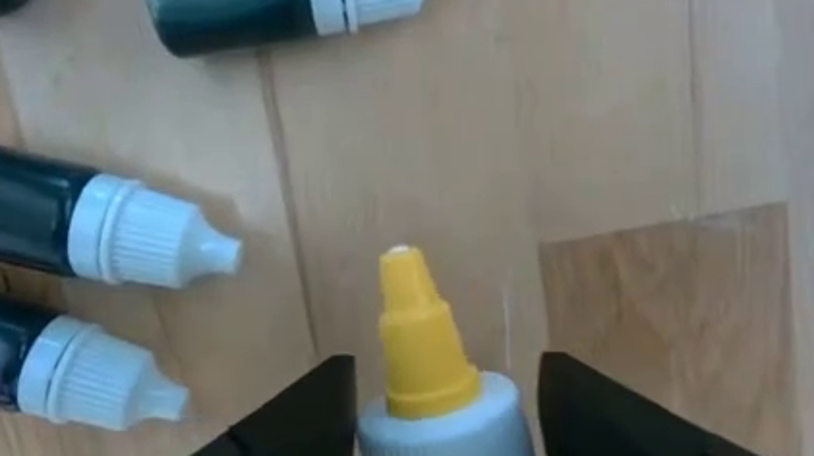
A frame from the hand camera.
What's the camera depth reading for the yellow nozzle at pixel column 426, row 348? A rough figure will do. Tell me briefly.
Answer:
Estimated at 0.09 m.
